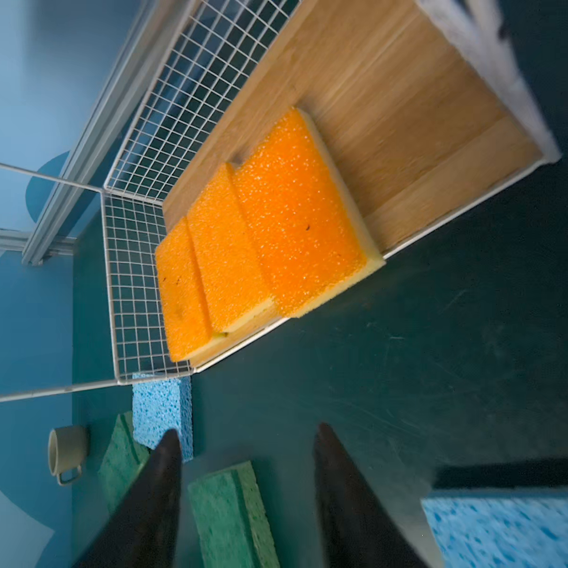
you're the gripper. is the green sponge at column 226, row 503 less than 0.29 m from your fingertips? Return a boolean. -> true
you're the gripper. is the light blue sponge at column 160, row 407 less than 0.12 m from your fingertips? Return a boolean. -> false
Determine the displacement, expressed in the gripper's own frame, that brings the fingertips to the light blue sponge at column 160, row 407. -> 0.089 m to the left, 0.199 m down, 0.189 m forward
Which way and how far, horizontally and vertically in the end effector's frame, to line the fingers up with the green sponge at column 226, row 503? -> 0.010 m to the left, 0.175 m down
